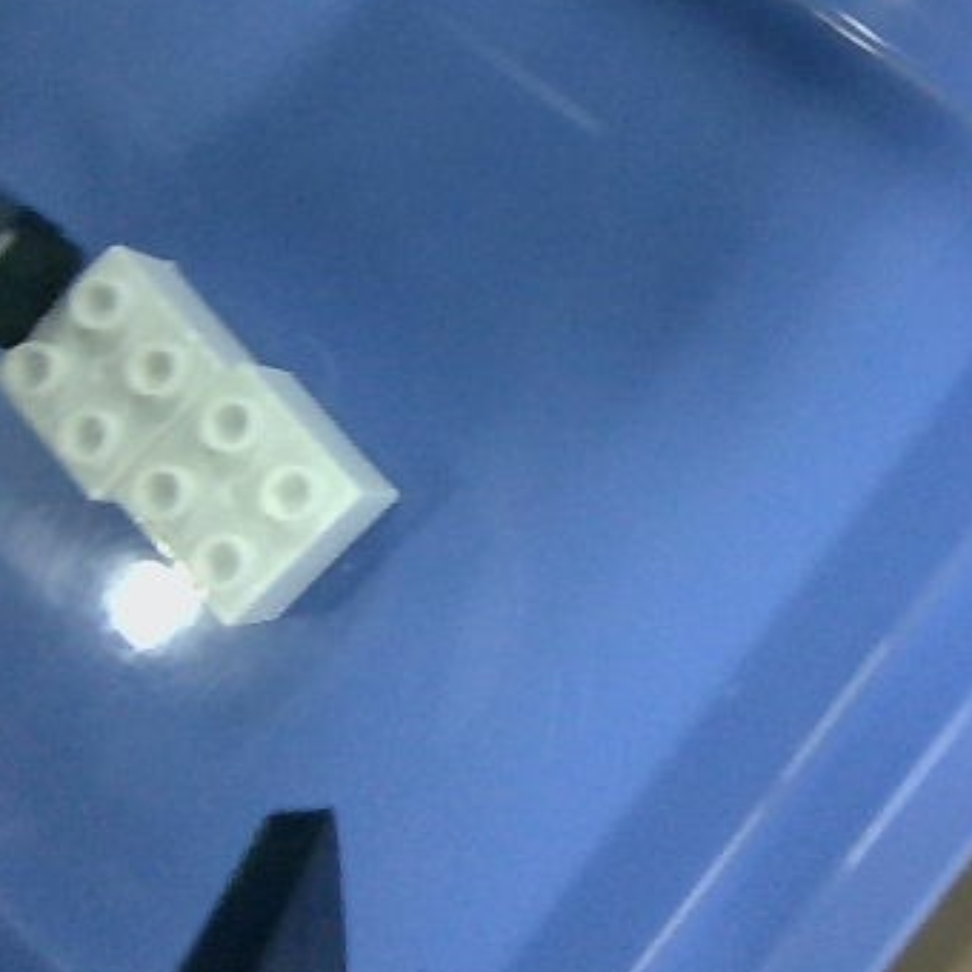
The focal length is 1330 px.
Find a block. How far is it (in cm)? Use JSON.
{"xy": [235, 473], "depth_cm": 22.3}
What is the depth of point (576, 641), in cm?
23.0
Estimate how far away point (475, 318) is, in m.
0.241
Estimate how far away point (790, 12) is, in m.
0.240
